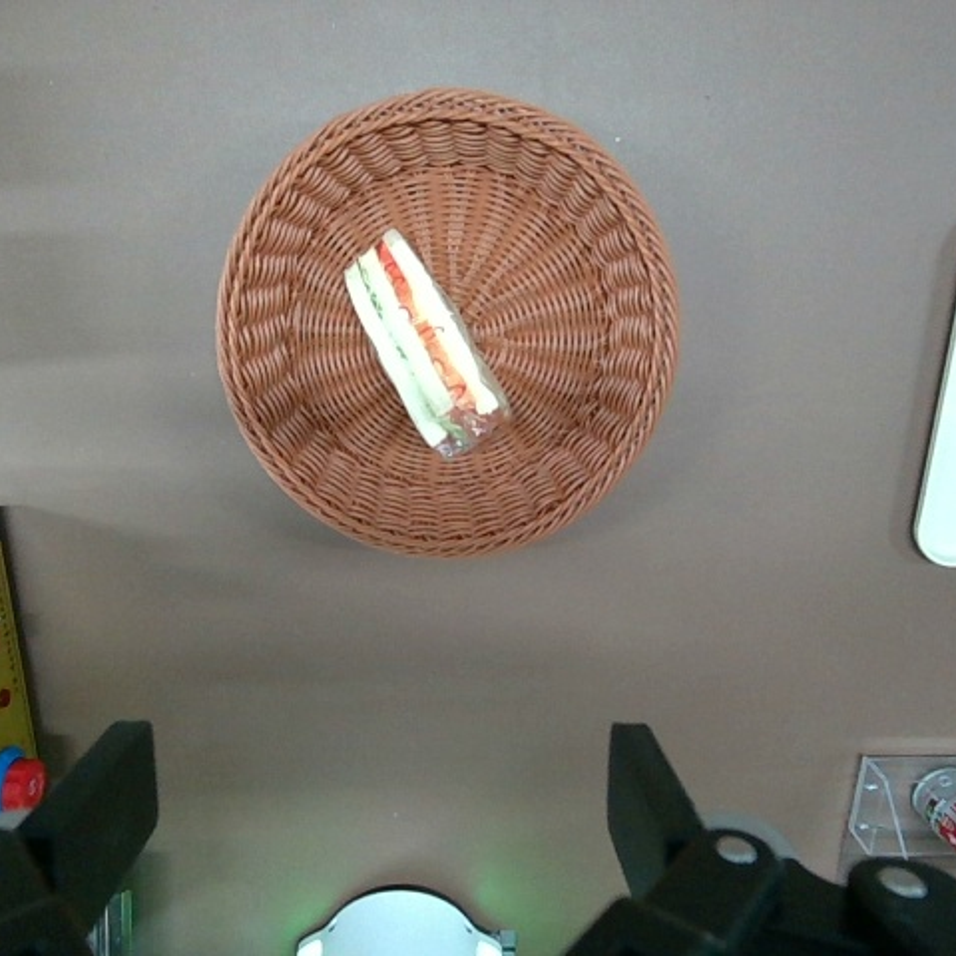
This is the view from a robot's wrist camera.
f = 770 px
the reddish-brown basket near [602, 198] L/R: right
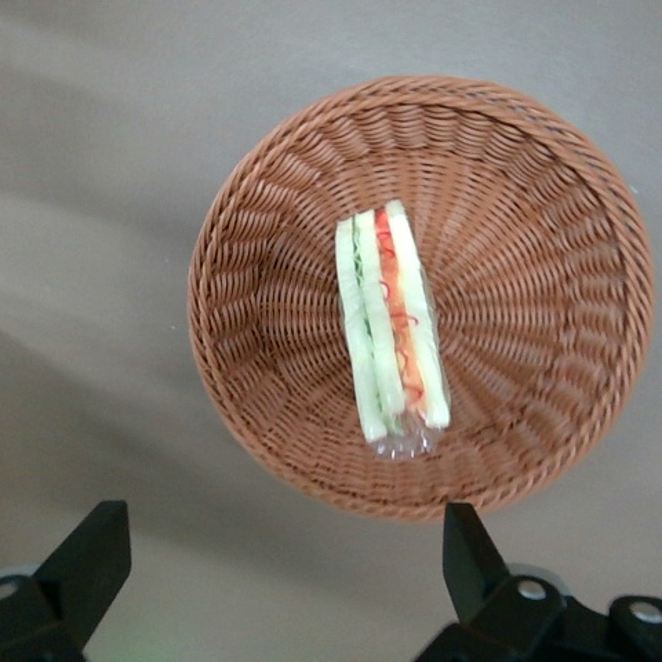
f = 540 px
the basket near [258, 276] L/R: left
